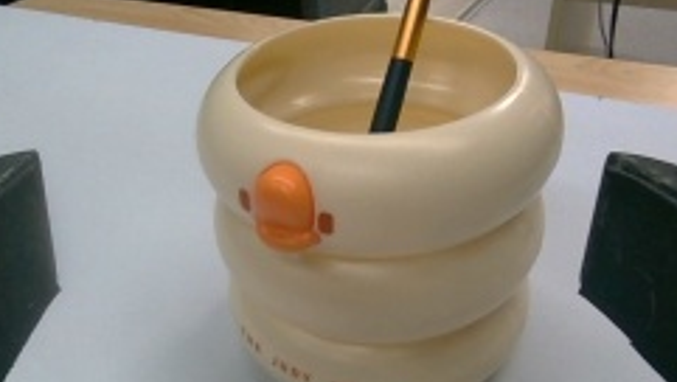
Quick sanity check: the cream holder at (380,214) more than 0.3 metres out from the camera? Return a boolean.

false

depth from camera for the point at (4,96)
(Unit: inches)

Its depth is about 16.0 inches.

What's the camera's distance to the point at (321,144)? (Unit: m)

Maybe 0.145 metres.

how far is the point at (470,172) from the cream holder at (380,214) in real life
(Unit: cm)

They're about 2.4 centimetres apart.

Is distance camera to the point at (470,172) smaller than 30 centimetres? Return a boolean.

true

